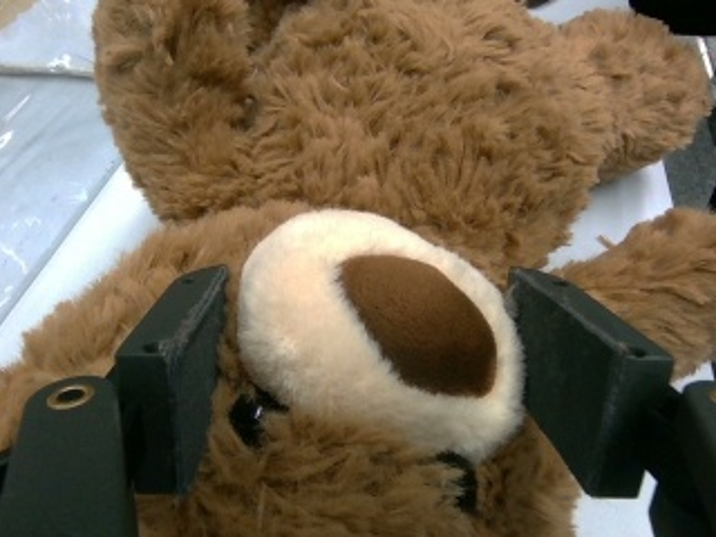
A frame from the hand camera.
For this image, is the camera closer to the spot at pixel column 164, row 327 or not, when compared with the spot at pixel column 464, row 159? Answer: yes
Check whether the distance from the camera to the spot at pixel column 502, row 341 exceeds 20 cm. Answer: no
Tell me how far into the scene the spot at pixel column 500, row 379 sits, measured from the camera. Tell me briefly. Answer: Maybe 9.1 cm.
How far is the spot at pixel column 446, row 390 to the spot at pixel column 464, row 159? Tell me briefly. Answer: Looks like 9.6 cm.
